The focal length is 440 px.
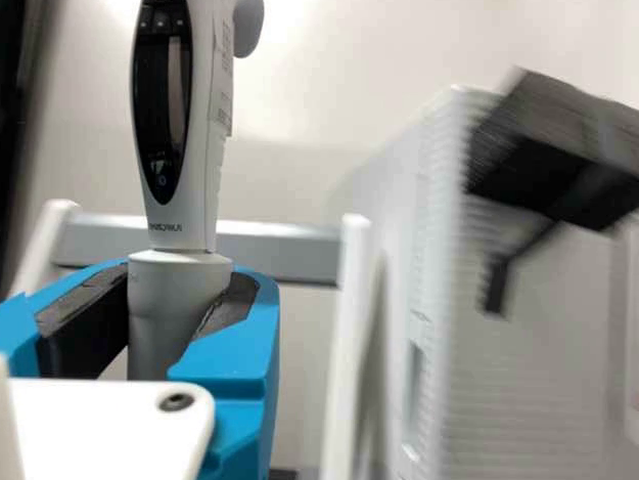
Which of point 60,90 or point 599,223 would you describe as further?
point 60,90

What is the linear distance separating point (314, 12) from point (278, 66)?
0.17 meters

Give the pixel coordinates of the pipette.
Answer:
(181, 147)

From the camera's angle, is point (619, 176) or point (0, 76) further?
point (0, 76)

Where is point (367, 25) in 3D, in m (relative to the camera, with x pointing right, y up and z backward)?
(0.123, 0.550, -1.151)

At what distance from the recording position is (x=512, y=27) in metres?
1.12

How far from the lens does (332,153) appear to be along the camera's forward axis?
111.3 cm

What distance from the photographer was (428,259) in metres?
0.30

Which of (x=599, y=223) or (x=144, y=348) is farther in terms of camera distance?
(x=599, y=223)

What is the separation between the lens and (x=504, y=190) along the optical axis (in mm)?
256

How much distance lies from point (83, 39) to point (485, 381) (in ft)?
4.38

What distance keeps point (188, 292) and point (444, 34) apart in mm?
1204

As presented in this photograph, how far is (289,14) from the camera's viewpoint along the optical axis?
3.831ft

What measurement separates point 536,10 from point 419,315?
3.712ft

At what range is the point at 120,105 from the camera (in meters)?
1.17

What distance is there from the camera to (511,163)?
0.771ft

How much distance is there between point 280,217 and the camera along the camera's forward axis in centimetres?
110.3

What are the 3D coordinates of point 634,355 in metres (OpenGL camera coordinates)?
(0.212, -0.078, -0.304)
